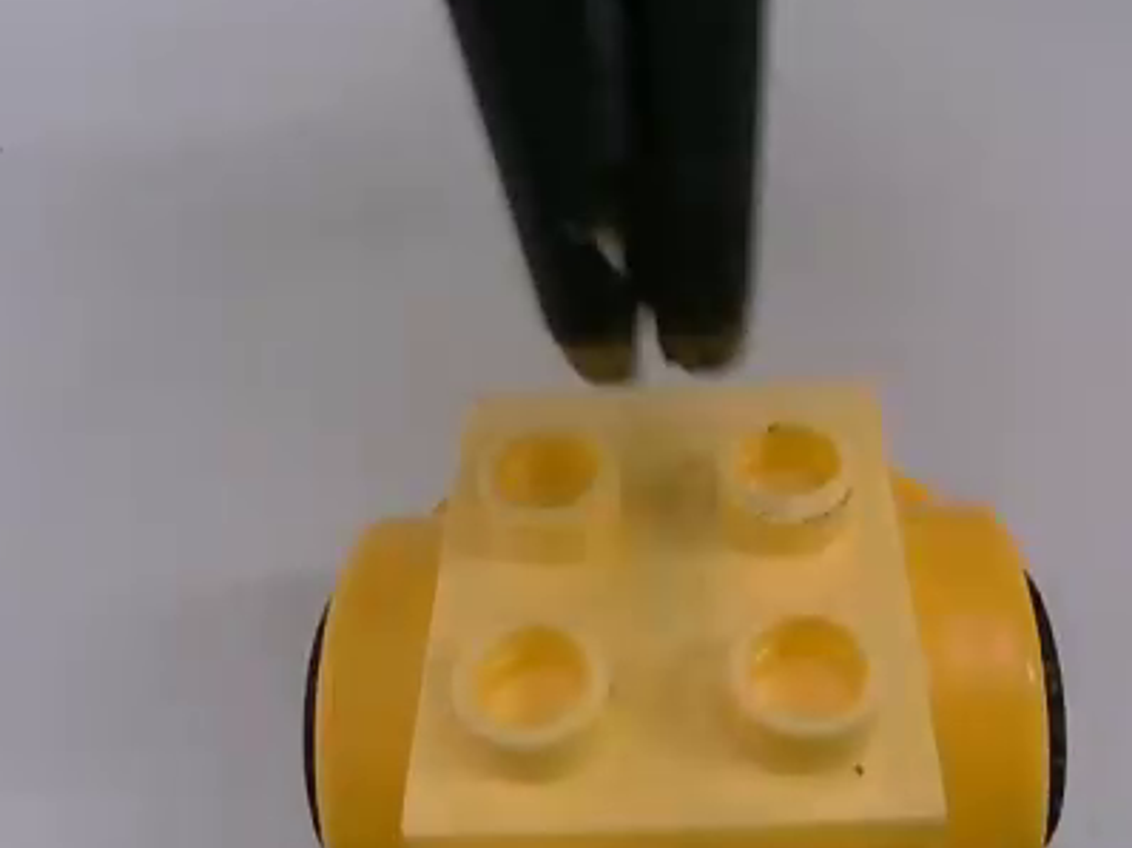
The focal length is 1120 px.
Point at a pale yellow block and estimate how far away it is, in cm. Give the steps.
Pixel: (698, 522)
Endpoints: (431, 633), (915, 621)
Apparent size = √((915 − 431)² + (633 − 621)²) = 484 px
Real size ≈ 3.1 cm
Depth = focal length × real size / apparent size = 1120 × 3.1 / 484 = 7.2 cm
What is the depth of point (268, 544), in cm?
13.1
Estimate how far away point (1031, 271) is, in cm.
15.8
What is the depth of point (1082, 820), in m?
0.109
